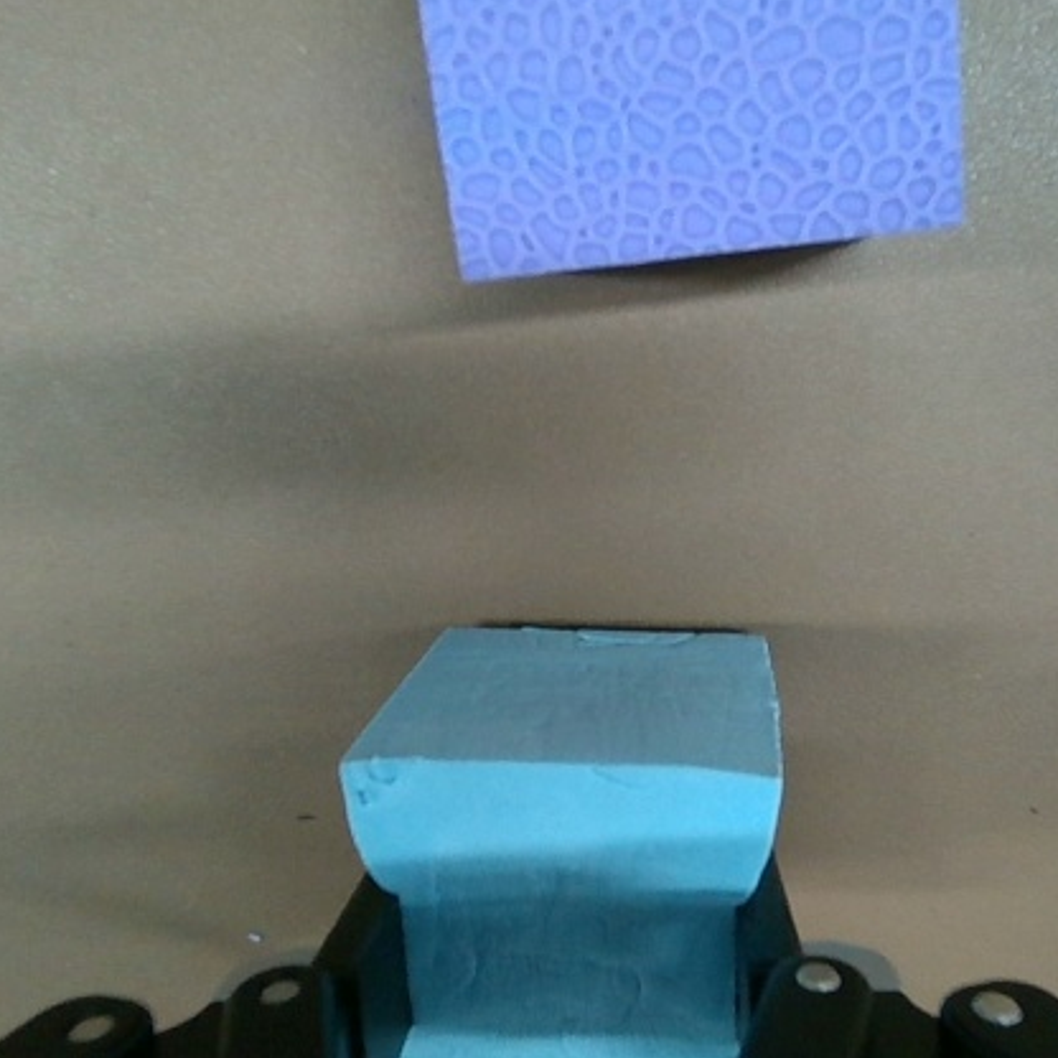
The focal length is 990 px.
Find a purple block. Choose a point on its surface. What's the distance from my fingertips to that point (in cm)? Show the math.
Where the fingertips would meet: pixel (577, 911), depth ≈ 16.4 cm
Purple block: pixel (682, 97), depth ≈ 9.8 cm
Forward = object depth − fingertip depth = 9.8 − 16.4 = -6.6 cm
Right of the fingertips ≈ 1.5 cm
Down from the fingertips ≈ -10.5 cm
Total distance = √(forward² + right² + down²) = √((-6.6)² + 1.5² + (-10.5)²) = 12.5 cm
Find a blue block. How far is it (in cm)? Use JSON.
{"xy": [565, 855], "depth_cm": 13.9}
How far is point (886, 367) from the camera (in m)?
0.166
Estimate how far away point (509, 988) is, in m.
0.147
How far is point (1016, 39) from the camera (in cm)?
15.1
